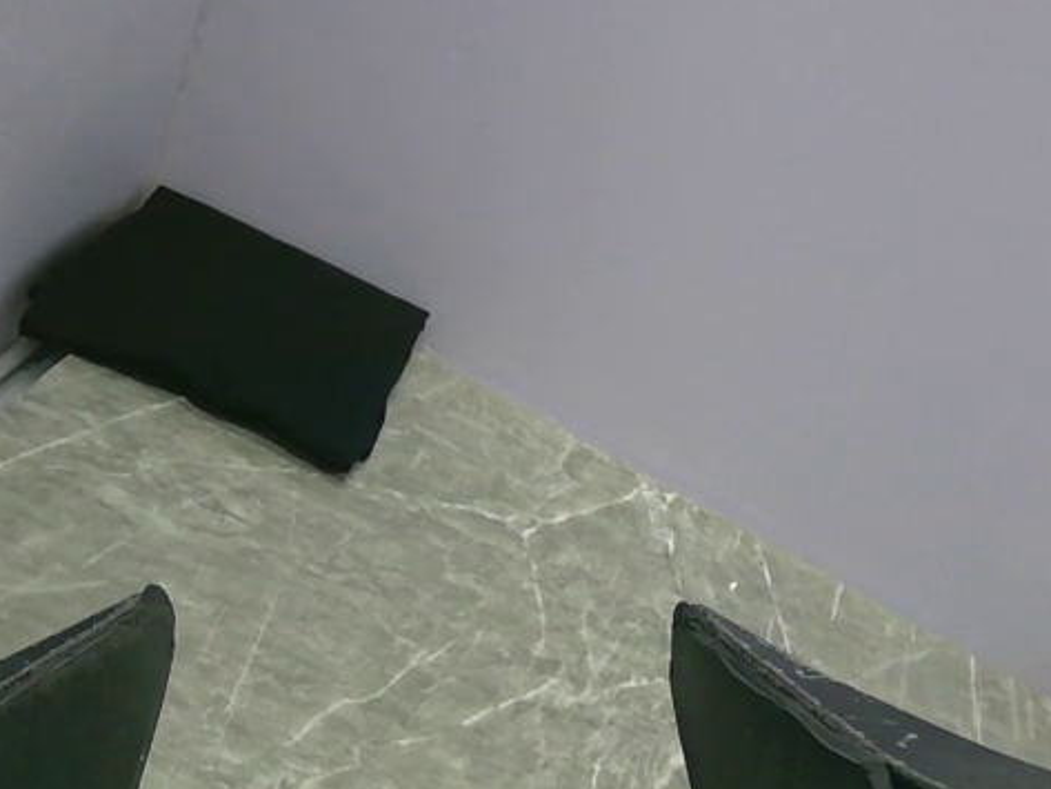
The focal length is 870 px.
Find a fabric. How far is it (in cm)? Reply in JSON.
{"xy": [181, 296], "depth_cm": 59.6}
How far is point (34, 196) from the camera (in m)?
0.517
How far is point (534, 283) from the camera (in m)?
0.690
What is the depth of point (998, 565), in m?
0.746
